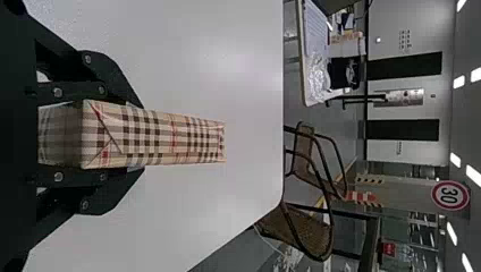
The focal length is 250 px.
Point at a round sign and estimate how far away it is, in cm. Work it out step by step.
Position in the image: (449, 193)
Endpoints: (450, 181), (450, 210)
Size in pixels = 210 - 181 = 29 px
Actual size ≈ 45.1 cm
Depth = focal length × actual size / size in pixels = 250 × 45.1 / 29 = 388.8 cm
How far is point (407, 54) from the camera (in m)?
8.514
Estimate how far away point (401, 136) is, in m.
8.785
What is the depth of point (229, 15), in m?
0.390
